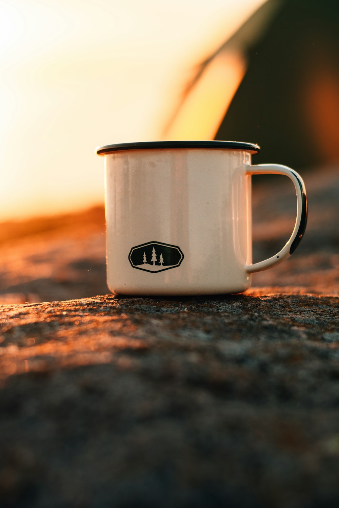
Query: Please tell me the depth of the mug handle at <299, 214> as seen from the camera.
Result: Approx. 41 centimeters.
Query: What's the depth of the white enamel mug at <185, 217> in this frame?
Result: Approx. 40 centimeters.
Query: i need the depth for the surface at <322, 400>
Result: Approx. 28 centimeters.
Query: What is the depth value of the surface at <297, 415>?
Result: Approx. 27 centimeters.
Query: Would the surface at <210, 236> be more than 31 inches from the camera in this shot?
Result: No.
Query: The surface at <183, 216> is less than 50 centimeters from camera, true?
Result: Yes.
